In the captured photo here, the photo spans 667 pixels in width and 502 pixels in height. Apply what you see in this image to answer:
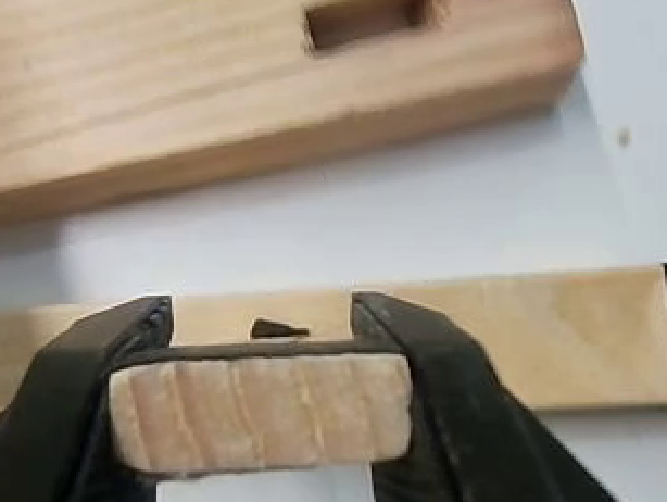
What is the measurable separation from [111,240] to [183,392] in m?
0.108

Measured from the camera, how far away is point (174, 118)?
0.498 feet

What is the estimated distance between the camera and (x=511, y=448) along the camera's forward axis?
0.213ft

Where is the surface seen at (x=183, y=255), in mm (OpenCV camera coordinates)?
(-39, 1, 166)

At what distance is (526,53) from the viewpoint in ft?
0.526

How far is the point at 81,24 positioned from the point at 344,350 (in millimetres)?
122

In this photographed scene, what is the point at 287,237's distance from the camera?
0.553 ft

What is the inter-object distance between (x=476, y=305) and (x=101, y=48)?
10.7cm

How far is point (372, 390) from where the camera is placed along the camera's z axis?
71mm

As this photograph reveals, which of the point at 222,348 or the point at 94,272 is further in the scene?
the point at 94,272

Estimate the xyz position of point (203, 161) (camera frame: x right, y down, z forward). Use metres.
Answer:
(-0.032, -0.022, 0.158)

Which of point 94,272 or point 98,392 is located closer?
point 98,392

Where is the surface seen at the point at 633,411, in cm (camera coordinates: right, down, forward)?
(7.2, 3.9, 17.1)

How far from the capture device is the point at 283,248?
168mm

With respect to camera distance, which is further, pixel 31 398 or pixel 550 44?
pixel 550 44

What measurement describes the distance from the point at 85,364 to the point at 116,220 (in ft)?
0.336

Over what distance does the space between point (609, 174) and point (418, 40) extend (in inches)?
2.41

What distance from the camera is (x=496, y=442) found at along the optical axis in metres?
0.065

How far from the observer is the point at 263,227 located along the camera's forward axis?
0.169 meters

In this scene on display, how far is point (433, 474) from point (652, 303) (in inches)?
4.59

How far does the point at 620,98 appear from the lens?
0.182 meters
